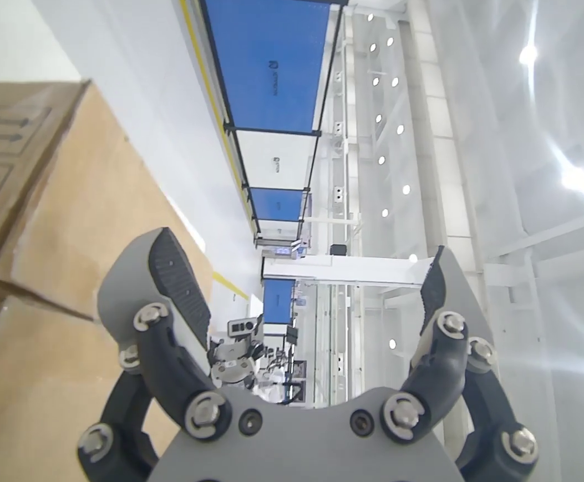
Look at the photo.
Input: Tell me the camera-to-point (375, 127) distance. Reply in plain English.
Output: Around 6.75 meters.
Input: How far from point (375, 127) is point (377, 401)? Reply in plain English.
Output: I'd say 7.66 meters.
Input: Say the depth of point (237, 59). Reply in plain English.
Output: Estimated at 2.25 meters.
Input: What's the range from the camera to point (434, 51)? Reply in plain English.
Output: I'd estimate 5.19 meters.
